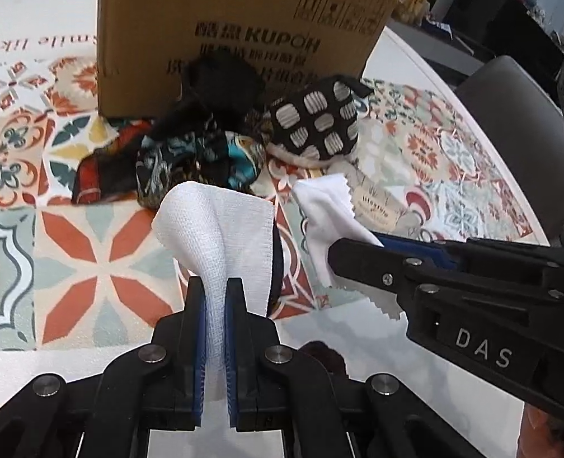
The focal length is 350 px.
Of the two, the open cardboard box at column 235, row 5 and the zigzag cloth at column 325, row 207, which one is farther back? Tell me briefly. The open cardboard box, it's more distant.
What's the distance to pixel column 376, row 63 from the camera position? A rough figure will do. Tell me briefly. It's 50 cm away.
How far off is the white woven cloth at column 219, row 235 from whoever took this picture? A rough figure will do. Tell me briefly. Depth: 13 cm.
